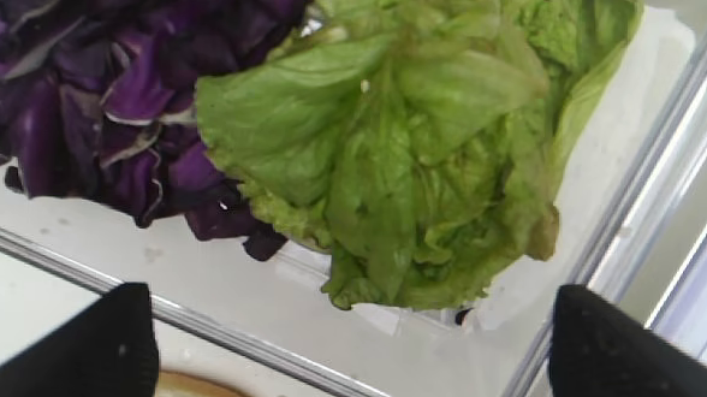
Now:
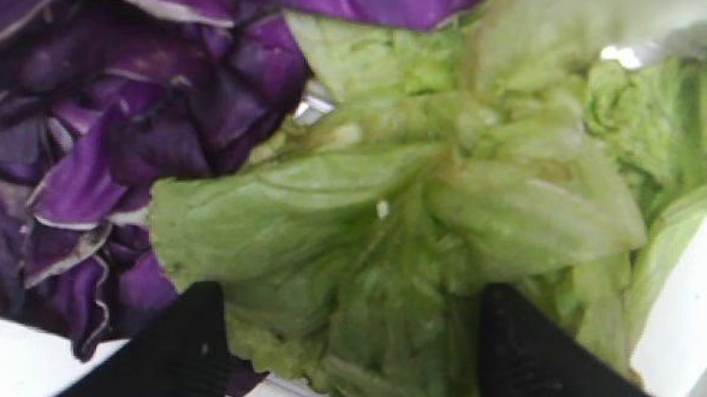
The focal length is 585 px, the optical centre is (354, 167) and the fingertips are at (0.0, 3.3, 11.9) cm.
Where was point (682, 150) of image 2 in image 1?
[586, 48]
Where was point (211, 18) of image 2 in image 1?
out of view
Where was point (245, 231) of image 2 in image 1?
[266, 107]
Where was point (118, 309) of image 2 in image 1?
[168, 190]
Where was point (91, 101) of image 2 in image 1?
[145, 27]
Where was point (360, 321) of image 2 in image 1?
[350, 174]
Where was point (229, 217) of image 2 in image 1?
[254, 95]
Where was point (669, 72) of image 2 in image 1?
out of view
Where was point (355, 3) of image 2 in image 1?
out of view
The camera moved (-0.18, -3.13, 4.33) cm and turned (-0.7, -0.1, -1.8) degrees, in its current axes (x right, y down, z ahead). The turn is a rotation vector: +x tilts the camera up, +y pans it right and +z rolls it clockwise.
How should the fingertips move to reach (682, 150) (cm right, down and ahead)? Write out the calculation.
Match in image 1: (586, 48)
Lens distortion: small
Corrected for the turn = (586, 48) rotated by (0.7, 0.1, 1.8) degrees = (592, 48)
Disparity in y = 48 - 150 = -102 px
Pixels from centre = 48 - 167 = -119 px
Depth = (focal length · move down - pixels from centre · move ahead) / disparity = (585 · (-3.13) - (-119) · 4.33) / (-102) = (-1831.05 - (-515.27)) / (-102) = -1315.78 / (-102) = 12.9 cm
Right of the camera = (x - centre x) · depth / focal length = (682 - 354) · 12.9 / 585 = 7.2 cm
Down from the camera = (y - centre y) · depth / focal length = (150 - 167) · 12.9 / 585 = -0.4 cm
Offset = (right, down, depth) - fingertips = (7.2, -0.4, 12.9) - (0.0, 3.3, 11.9) = (7.2, -3.7, 1.0) cm
Between the fingers? no
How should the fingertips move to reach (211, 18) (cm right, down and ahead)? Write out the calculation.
Match in image 1: out of view, so can't triangulate
Depth by eye ≈ 11.6 cm
Right of the camera = (x - centre x) · depth / focal length = (211 - 354) · 11.6 / 585 = -2.8 cm
Down from the camera = (y - centre y) · depth / focal length = (18 - 167) · 11.6 / 585 = -3.0 cm
Offset = (right, down, depth) - fingertips = (-2.8, -3.0, 11.6) - (0.0, 3.3, 11.9) = (-2.8, -6.3, -0.3) cm
Between the fingers? no
